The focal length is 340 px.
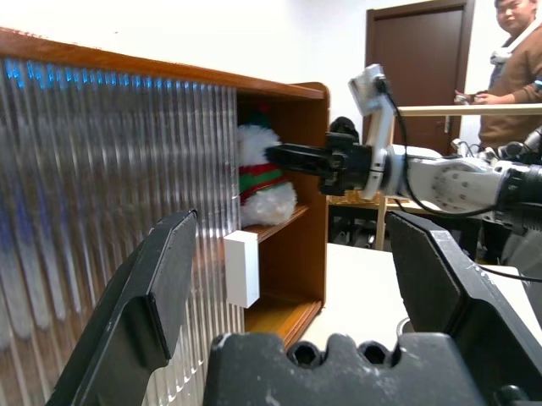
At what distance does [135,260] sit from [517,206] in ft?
1.16

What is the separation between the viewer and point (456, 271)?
0.07 metres

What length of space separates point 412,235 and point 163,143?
7.54 inches

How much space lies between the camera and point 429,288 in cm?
8.1

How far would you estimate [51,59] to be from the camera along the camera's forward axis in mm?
156

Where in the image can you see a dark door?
(415, 76)

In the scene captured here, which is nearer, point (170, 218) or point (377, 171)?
point (170, 218)

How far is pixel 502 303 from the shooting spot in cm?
6.6

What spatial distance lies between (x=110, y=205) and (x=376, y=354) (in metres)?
0.18

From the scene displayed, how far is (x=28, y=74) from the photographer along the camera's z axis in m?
0.15

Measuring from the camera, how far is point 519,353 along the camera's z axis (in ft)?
0.20

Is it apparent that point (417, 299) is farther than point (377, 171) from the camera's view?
No

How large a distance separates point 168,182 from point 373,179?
0.24 meters

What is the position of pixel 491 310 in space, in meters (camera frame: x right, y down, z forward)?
(0.044, 0.021, 0.066)

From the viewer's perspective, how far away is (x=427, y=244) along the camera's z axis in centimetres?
8.4

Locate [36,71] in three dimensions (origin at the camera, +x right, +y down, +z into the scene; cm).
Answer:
(-11.2, -6.3, 15.8)

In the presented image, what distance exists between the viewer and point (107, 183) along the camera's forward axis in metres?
0.20

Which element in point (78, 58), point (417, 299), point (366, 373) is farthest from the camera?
point (78, 58)
